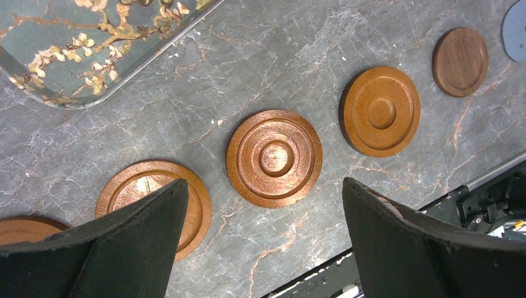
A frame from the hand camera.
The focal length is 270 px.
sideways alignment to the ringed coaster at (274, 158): Right by 1 centimeter.
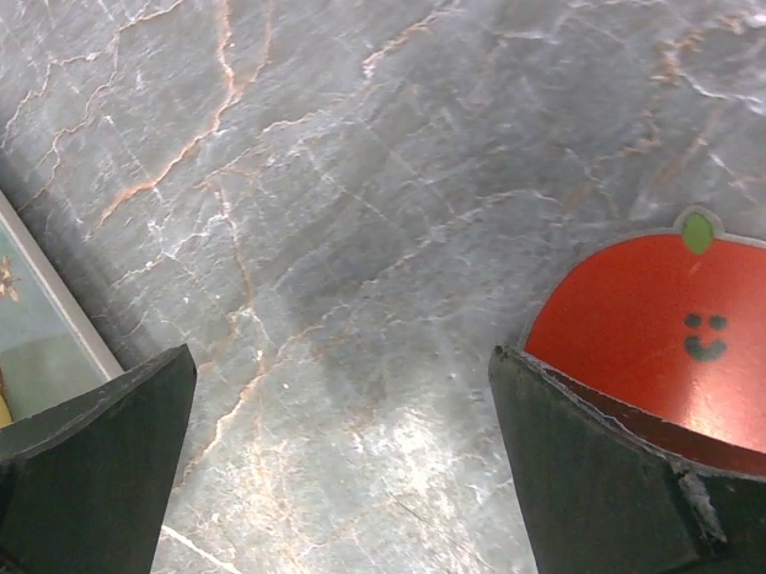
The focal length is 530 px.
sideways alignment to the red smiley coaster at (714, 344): Right by 9 centimeters.
